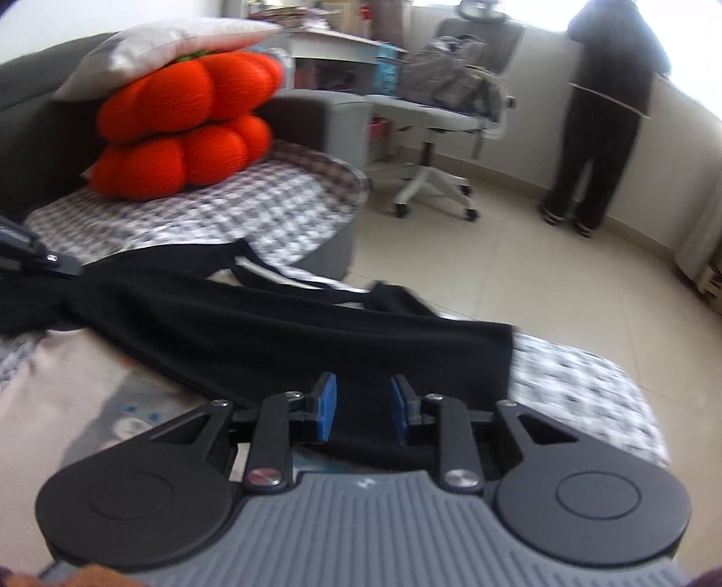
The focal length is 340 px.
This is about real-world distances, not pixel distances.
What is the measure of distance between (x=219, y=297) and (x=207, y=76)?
1.357 ft

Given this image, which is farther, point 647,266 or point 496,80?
point 647,266

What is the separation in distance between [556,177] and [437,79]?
0.86 metres

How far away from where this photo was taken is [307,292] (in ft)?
0.92

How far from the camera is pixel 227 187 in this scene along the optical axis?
52.5 cm

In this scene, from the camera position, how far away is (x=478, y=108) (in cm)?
118.2

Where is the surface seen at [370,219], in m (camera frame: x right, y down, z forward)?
(0.031, -0.329, 1.349)

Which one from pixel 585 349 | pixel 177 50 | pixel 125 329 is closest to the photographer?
pixel 125 329

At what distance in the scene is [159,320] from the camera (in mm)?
238

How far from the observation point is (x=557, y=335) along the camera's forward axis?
0.92 m

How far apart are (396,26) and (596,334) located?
6.196 feet

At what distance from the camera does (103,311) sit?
0.23 meters

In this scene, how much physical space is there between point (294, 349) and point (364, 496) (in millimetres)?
190

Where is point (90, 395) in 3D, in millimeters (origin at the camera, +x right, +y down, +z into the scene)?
(-204, 72, 181)

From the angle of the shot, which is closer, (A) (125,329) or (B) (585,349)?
(A) (125,329)

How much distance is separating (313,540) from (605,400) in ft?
0.98

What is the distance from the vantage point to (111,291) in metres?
0.25

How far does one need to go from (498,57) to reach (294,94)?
108.3 centimetres

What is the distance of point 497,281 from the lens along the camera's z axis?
1.10 metres

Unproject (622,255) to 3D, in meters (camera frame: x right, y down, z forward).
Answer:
(1.436, -0.243, 1.438)

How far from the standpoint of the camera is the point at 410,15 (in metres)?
1.46

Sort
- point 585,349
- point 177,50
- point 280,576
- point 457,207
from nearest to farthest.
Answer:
point 280,576
point 177,50
point 585,349
point 457,207

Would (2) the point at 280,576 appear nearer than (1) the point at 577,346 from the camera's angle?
Yes
